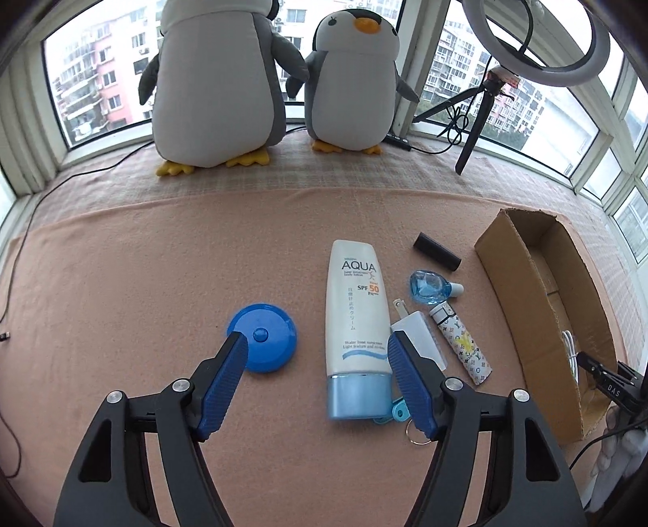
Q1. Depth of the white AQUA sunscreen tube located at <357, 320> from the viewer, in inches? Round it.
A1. Its depth is about 6 inches.

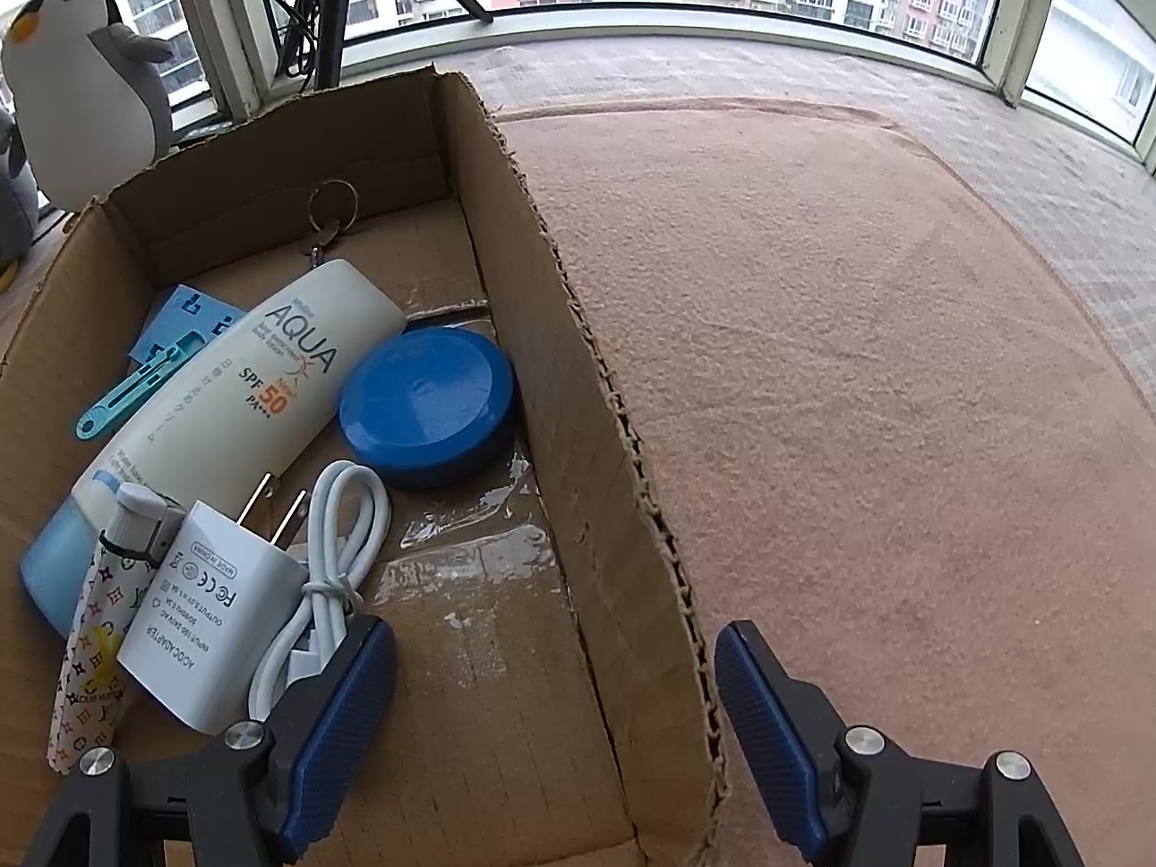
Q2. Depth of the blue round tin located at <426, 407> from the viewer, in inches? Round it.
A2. Its depth is about 6 inches.

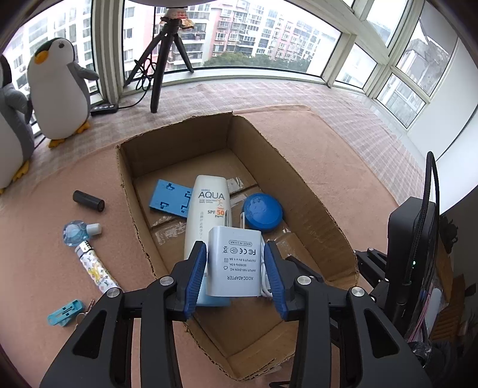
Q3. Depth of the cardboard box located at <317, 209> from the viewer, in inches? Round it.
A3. Its depth is about 7 inches.

